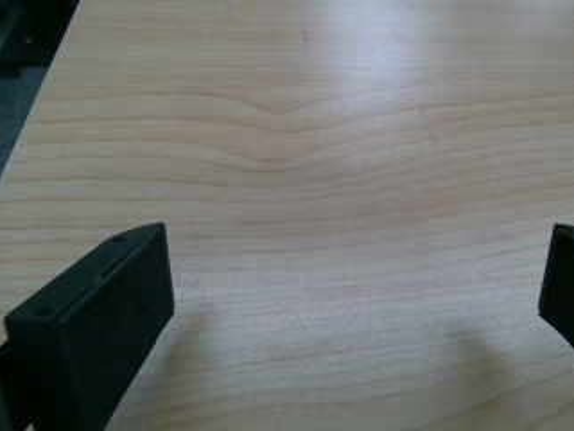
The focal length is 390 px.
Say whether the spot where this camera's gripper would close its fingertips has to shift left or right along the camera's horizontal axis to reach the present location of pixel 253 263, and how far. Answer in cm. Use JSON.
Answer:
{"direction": "left", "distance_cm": 2.9}

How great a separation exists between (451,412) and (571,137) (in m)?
0.118

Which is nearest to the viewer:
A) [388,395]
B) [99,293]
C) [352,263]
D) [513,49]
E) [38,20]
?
[99,293]

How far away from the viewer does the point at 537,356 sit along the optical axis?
100 mm

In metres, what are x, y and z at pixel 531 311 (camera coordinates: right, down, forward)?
(0.072, 0.028, 0.107)

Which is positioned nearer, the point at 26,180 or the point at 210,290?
the point at 210,290

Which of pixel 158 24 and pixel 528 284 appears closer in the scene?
pixel 528 284

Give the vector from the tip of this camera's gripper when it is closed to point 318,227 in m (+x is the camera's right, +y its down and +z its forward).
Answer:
(-0.009, -0.004, 0.012)

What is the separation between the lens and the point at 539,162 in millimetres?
137

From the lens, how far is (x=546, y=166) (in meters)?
0.136

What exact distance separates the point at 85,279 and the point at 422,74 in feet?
0.496

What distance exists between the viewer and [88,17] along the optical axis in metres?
0.187

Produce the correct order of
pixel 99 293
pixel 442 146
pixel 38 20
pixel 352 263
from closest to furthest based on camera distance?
pixel 99 293 → pixel 352 263 → pixel 442 146 → pixel 38 20

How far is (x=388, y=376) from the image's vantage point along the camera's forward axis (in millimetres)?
100

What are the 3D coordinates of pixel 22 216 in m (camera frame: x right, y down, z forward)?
(-0.082, 0.000, 0.128)

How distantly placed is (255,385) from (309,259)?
0.125ft

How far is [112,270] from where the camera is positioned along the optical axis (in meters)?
0.072

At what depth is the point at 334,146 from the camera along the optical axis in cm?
14.2

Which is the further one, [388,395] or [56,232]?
[56,232]

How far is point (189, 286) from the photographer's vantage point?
0.115 metres

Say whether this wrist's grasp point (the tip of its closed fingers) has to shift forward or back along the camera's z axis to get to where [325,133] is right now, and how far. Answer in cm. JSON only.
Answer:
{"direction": "forward", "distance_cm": 3.4}

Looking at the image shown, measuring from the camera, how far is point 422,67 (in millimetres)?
167

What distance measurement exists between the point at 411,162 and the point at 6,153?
1.215 meters

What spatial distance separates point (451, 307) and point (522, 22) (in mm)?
163

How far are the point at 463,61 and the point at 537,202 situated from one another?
77 millimetres

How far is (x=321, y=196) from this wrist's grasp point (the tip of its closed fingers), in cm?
2.4

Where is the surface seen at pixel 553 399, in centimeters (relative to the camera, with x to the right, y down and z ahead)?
(6.9, 4.8, 9.5)
